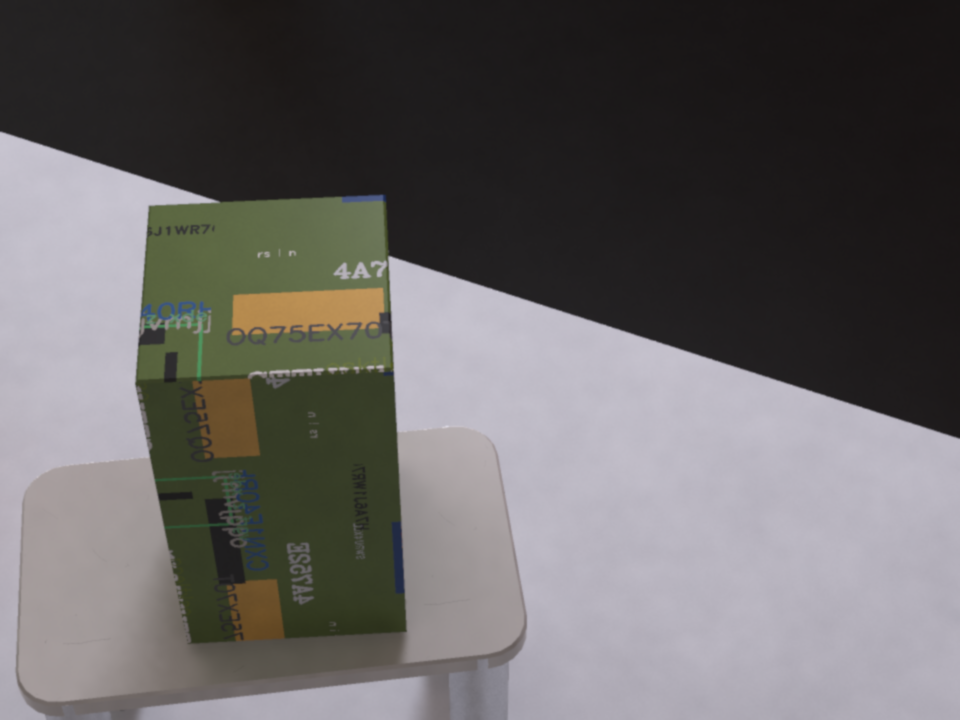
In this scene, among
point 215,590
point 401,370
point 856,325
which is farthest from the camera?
point 856,325

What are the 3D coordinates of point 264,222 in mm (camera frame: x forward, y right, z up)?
(552, -63, 40)

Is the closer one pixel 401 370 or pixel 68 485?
pixel 68 485

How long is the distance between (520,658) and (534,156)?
1451mm

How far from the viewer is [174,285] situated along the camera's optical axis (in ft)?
1.753

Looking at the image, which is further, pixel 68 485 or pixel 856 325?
pixel 856 325

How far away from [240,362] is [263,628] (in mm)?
119

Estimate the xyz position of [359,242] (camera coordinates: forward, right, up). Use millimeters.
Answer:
(546, -35, 34)

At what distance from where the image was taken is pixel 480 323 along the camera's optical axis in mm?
876

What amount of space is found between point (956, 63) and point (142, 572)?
183.7 cm

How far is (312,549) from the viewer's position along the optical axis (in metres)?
0.570

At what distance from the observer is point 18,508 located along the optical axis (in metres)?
0.802

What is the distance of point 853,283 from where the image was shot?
2020mm

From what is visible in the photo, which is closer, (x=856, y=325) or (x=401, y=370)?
(x=401, y=370)

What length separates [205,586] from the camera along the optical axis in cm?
58.0

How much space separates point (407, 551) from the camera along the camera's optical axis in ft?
2.060

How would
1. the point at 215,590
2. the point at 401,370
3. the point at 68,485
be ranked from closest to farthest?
the point at 215,590
the point at 68,485
the point at 401,370

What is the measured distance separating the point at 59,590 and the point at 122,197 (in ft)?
1.163

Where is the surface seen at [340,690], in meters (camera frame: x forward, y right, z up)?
(0.741, -0.055, -0.130)

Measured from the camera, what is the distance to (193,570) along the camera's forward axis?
1.882 ft

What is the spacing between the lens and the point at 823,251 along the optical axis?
80.85 inches

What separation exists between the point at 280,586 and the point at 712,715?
225mm

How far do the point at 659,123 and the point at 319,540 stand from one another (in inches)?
66.26
